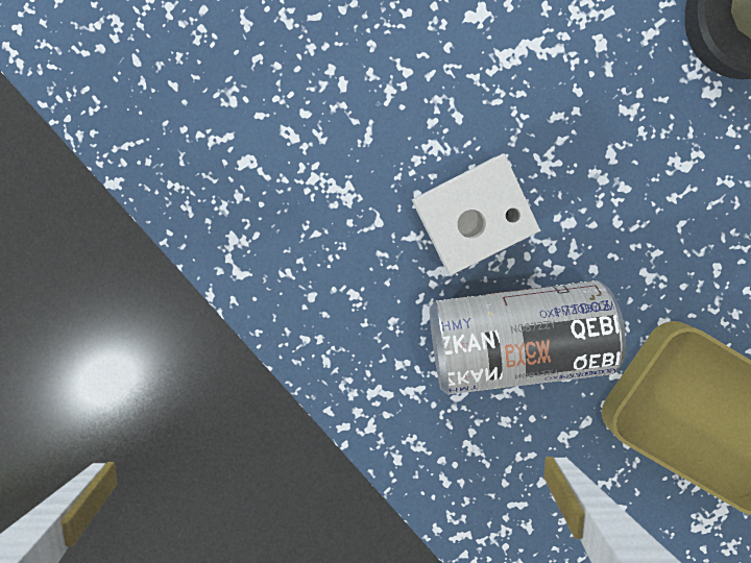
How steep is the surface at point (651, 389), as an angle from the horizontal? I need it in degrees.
About 0 degrees.
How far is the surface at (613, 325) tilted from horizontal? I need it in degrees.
About 16 degrees.
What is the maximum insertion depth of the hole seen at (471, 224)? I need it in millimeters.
About 13 mm.
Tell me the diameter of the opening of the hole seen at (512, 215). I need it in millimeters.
About 10 mm.
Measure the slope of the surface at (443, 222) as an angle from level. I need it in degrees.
About 0 degrees.
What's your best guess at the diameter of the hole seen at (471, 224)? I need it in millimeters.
About 19 mm.
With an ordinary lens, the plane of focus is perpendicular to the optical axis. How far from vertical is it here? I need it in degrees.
About 81 degrees.
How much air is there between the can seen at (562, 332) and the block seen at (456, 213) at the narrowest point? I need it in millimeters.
About 18 mm.
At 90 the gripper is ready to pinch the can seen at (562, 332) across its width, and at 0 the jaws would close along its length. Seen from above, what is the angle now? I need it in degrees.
About 7 degrees.
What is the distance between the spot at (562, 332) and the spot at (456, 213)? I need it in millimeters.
About 104 mm.
